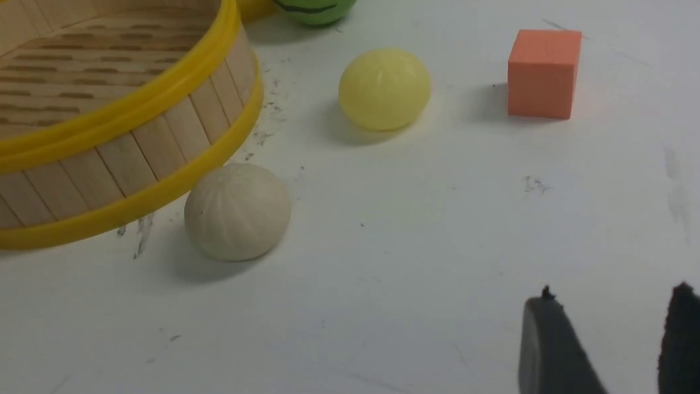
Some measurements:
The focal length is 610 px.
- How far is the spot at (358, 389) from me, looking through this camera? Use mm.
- 249 mm
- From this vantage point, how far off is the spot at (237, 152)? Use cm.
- 37.4 cm
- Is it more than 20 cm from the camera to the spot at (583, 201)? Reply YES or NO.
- YES
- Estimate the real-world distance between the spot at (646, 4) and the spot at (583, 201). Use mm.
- 188 mm
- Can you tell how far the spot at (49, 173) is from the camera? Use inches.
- 12.4 in
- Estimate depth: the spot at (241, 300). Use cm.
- 29.4 cm
